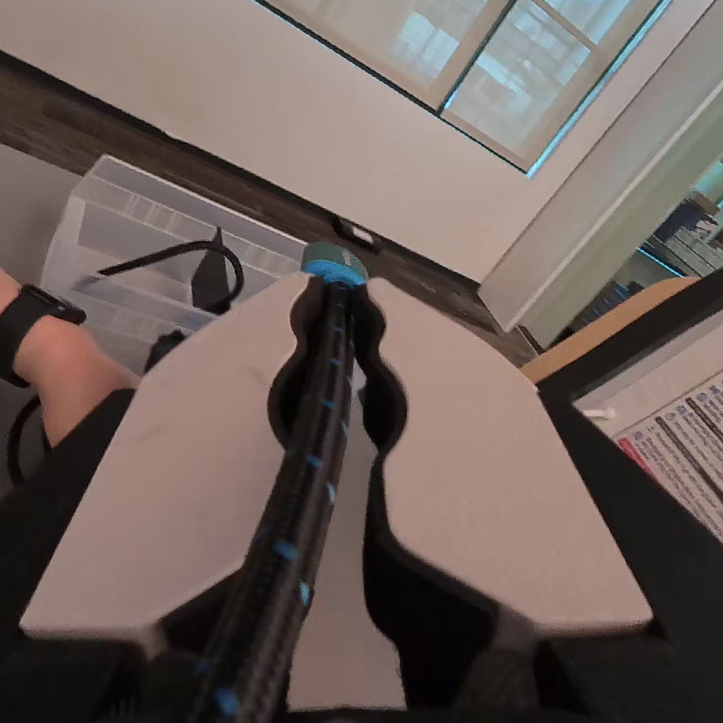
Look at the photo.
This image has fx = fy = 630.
what depth is the spot at pixel <629, 462> at
(1) 8.5 centimeters (2) 5.7 centimeters (3) 12.6 centimeters
Answer: 1
How much farther from the viewer is the spot at pixel <712, 56> than the spot at pixel <677, 524>?
(1) 167.8 centimeters (2) 299.0 centimeters
Answer: 2
For the spot at pixel <116, 220> and the spot at pixel <509, 312>, whose distance to the camera is larger?
(1) the spot at pixel <116, 220> (2) the spot at pixel <509, 312>
Answer: 2
Which one is closer to the lens, the spot at pixel <662, 378> or the spot at pixel <617, 596>, in this image?
(1) the spot at pixel <662, 378> (2) the spot at pixel <617, 596>
Answer: 2
Checking: how far is the spot at pixel <617, 596> from the spot at pixel <662, 378>?
(1) 100.1 centimeters (2) 49.7 centimeters
Answer: 2
Report the point-to-point distance between the spot at pixel <509, 312> and the spot at pixel <116, 220>.
(1) 328.4 centimeters (2) 666.4 centimeters
Answer: 1
